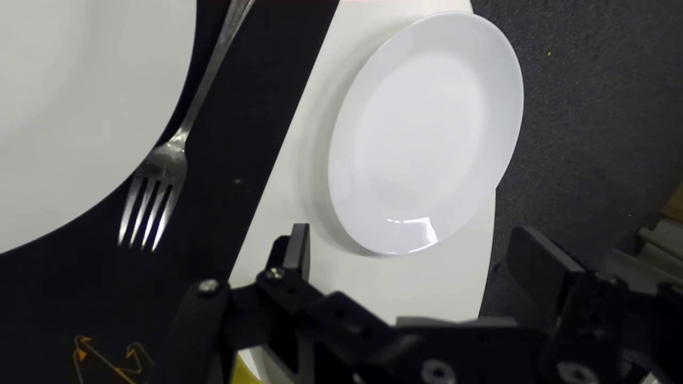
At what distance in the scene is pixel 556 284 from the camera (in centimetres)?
12.5

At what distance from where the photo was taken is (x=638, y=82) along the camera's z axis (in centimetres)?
188.9

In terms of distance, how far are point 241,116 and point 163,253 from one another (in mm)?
98

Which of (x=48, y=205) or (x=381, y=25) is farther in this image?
(x=381, y=25)

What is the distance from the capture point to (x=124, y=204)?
204mm

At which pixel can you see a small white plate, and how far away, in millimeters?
[427, 122], 295 millimeters

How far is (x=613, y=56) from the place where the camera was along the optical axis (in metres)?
1.700

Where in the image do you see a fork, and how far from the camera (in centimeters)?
[166,160], 20.5 centimeters

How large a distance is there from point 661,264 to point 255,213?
351.9 cm

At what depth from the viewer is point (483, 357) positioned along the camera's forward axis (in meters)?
0.078

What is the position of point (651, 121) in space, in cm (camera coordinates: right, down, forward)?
(184.2, -40.6, 213.3)

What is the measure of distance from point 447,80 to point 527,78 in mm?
1415

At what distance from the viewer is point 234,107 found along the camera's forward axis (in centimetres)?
21.4

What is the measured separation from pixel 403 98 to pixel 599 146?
217.2cm

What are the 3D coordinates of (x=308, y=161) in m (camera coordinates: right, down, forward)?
(-0.020, -0.021, 0.255)

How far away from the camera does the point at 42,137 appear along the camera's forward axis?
168 millimetres

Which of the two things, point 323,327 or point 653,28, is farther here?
point 653,28

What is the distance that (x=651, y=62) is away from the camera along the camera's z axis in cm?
187.5
